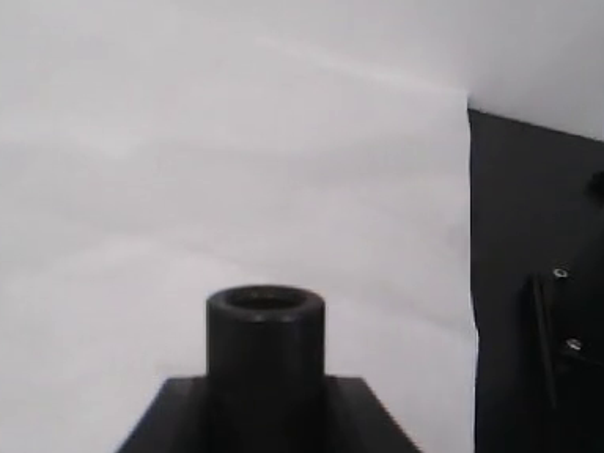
| the point at 427,208 distance to camera (inches) | 20.4 |
| spatial distance the point at 5,283 to the point at 590,420 (inches) | 11.5 |
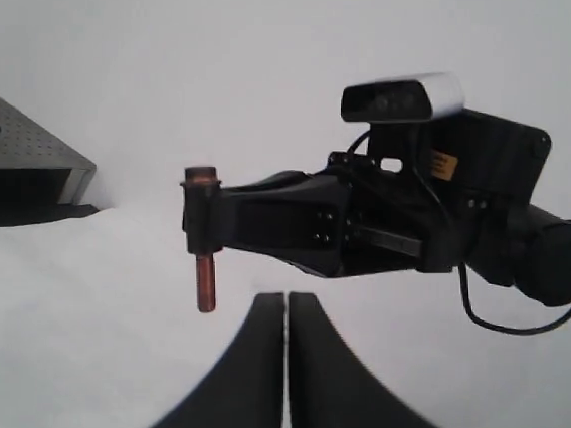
| the point at 128,210 distance to camera (inches) | 35.6 |
| spatial distance the point at 301,93 to the point at 321,125 (inches) | 2.4 |
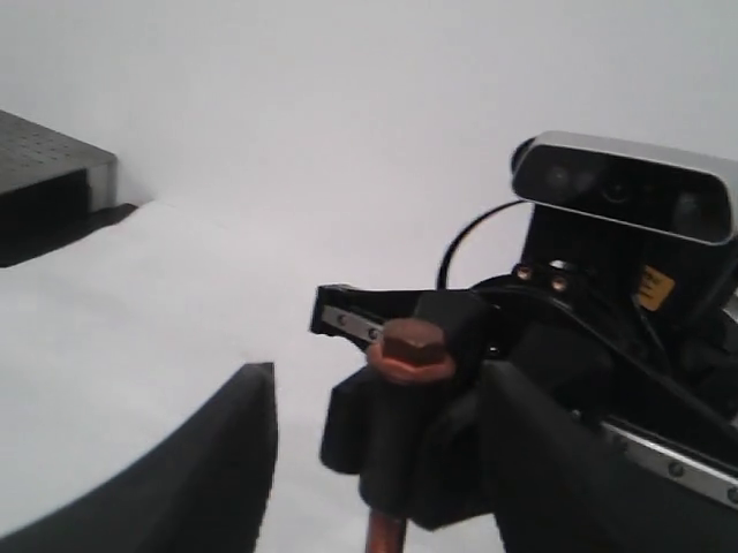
| the point at 534,312 distance to camera (inches) | 7.6 |
| spatial distance the point at 524,479 to the point at 65,424 (inches) | 19.5 |
